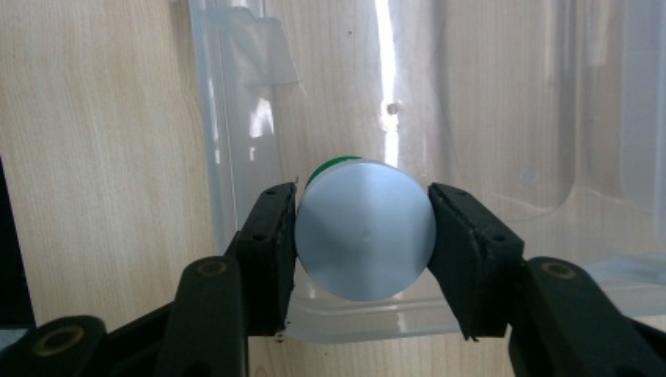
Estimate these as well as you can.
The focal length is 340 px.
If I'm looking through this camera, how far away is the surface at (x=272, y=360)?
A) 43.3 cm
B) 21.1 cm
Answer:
B
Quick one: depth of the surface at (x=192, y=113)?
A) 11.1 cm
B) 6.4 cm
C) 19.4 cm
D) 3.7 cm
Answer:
C
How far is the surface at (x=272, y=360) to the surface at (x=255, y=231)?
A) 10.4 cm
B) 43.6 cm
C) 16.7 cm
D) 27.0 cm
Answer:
C
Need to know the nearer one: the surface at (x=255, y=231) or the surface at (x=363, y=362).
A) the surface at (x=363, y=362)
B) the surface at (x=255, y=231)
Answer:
B
